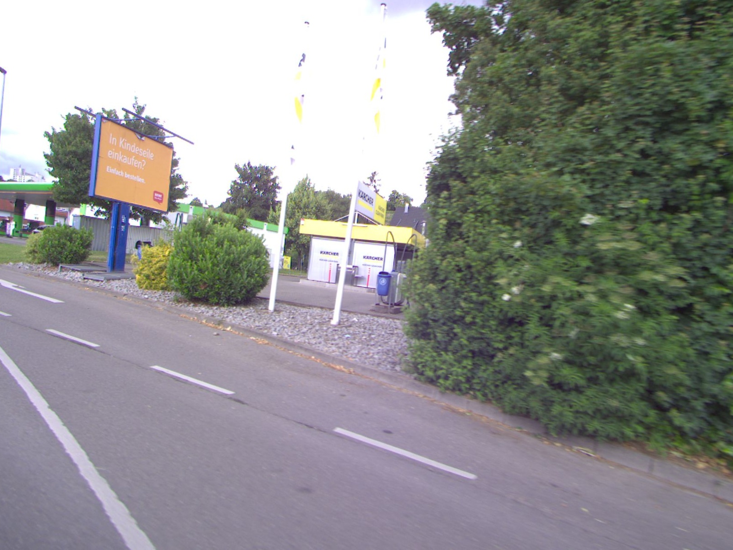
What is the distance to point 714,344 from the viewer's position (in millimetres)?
4266

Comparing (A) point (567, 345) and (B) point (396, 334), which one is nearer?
(A) point (567, 345)

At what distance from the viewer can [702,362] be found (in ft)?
14.3

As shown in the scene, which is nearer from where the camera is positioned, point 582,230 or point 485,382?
point 582,230

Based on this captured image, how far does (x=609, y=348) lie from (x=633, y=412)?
0.71 m

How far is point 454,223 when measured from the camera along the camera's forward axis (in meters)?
6.35

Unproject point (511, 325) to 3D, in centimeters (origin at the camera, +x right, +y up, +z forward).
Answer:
(181, -61, 570)

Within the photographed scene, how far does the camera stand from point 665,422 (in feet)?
15.7

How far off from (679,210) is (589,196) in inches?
35.2

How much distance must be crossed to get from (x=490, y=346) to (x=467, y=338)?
30 cm

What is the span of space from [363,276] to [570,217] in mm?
20153

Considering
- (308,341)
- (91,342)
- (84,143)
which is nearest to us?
(91,342)

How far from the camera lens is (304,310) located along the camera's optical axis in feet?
40.4

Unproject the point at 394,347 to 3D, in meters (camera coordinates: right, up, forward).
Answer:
(0.55, -1.38, 8.89)

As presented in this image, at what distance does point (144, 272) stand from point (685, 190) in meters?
13.4

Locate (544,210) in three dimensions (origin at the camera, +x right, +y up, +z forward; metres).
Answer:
(2.01, 0.70, 5.20)

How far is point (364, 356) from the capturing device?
26.4 ft

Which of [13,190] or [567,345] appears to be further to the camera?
[13,190]

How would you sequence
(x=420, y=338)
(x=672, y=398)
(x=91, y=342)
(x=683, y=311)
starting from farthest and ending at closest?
(x=91, y=342) > (x=420, y=338) > (x=683, y=311) > (x=672, y=398)

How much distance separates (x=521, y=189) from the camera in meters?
5.39

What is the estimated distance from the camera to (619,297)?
4.32m

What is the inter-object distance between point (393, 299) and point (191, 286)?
21.1 feet

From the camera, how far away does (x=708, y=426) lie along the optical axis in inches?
178
